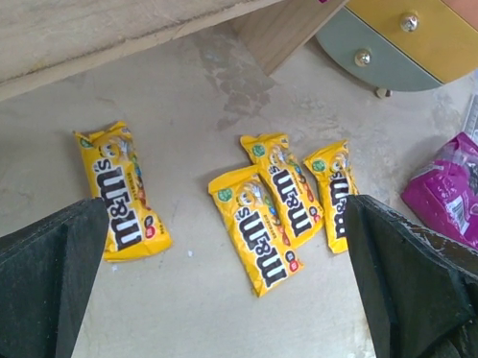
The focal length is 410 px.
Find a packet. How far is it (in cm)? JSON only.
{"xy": [138, 238], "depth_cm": 35.9}
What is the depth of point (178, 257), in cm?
38.6
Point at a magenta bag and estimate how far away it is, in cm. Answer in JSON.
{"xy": [466, 200], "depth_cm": 51.7}
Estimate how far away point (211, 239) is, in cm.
40.8
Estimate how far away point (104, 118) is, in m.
0.405
